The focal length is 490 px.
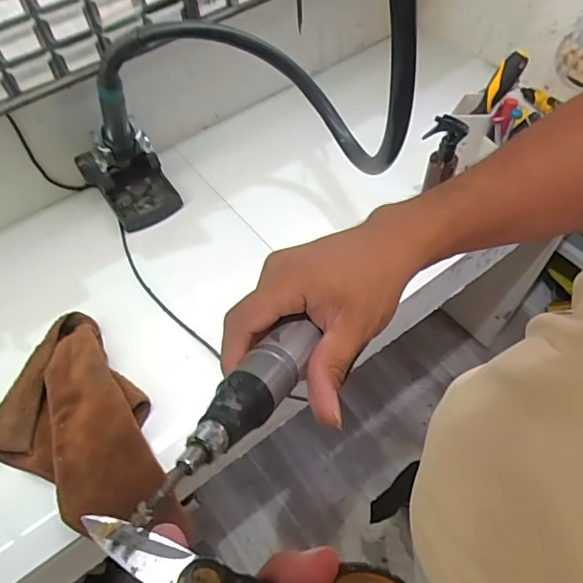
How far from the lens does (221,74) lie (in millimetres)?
763

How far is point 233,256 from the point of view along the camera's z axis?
0.710 m

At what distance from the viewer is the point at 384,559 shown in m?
1.146

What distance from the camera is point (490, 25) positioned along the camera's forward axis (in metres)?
0.928

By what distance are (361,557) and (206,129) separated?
1046 millimetres

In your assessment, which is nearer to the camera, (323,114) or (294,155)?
(323,114)

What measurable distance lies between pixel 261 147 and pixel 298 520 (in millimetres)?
906

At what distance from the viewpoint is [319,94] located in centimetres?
51.2

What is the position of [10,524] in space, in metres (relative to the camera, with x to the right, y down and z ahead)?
(-0.499, 0.415, 0.857)

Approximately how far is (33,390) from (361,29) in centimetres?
80.4

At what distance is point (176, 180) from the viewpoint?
30.26 inches

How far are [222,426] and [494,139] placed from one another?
2.096ft

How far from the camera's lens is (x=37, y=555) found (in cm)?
81.3

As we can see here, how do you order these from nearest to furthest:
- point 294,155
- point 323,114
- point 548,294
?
point 323,114 < point 294,155 < point 548,294

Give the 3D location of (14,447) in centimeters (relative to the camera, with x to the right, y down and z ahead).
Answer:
(-30.5, 17.2, 53.2)

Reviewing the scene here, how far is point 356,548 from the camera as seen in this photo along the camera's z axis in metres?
1.193

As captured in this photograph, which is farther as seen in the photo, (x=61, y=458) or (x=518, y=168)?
(x=61, y=458)

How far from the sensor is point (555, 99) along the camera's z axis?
0.848m

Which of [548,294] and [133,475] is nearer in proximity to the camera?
[133,475]

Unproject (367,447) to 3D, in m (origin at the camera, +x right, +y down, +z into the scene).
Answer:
(0.204, 0.421, 1.304)

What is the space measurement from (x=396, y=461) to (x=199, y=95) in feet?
3.357

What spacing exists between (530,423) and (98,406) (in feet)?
1.505

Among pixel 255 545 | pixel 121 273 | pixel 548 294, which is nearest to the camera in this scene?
pixel 121 273
